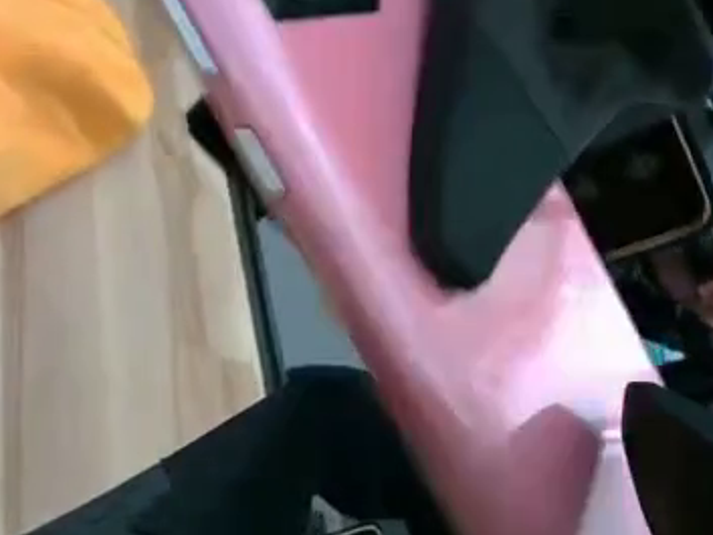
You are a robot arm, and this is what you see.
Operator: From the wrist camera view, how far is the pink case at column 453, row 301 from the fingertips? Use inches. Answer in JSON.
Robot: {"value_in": 0.9}
